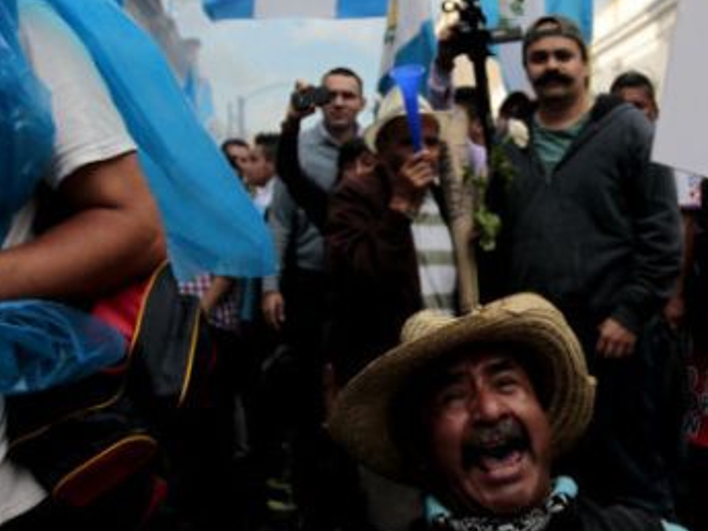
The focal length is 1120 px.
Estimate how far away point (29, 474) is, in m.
1.266
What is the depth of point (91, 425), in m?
1.269
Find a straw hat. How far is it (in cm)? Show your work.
Position in the image: (449, 340)
Endpoints: (330, 414), (579, 344)
Size in pixels = sqrt((579 - 330)^2 + (414 - 344)^2) = 259 px
True size ≈ 36.5 cm
Depth = focal length * true size / size in pixels = 1120 * 36.5 / 259 = 157.8 cm
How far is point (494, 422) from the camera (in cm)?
150.3
